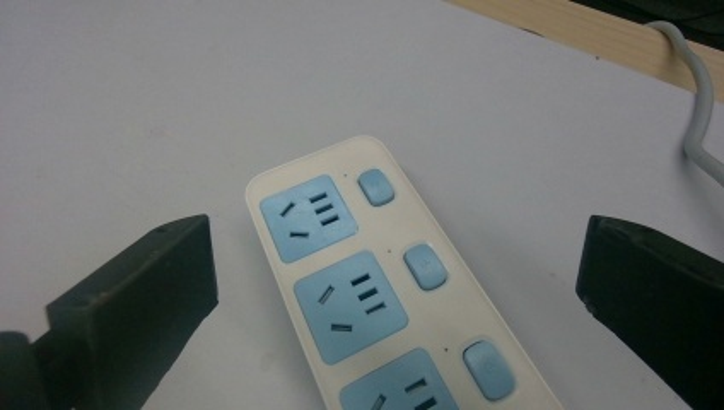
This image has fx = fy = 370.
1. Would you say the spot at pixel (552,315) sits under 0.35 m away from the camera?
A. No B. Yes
B
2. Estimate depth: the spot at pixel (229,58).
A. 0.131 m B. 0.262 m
B
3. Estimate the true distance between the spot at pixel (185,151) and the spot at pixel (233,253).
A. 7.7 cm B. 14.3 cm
A
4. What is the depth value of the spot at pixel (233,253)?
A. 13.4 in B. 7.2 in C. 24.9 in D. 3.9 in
B
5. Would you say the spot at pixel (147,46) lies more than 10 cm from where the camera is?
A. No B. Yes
B
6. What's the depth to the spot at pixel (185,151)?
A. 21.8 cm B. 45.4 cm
A
